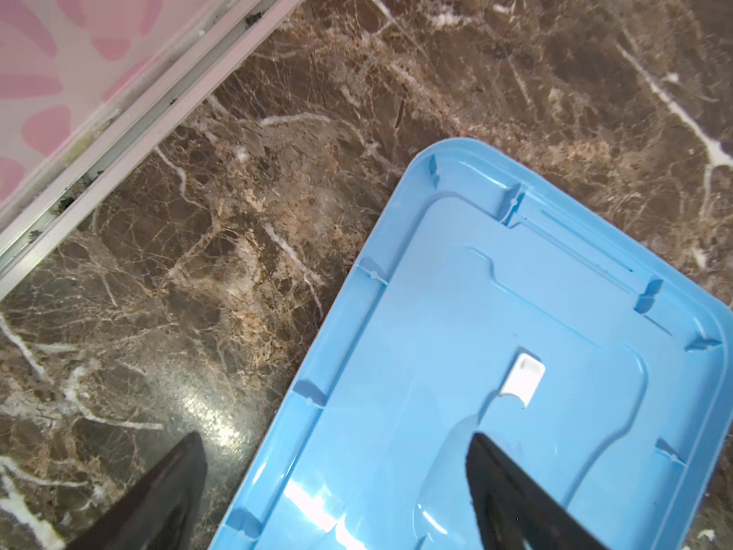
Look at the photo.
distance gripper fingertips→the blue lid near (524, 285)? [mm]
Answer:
~161 mm
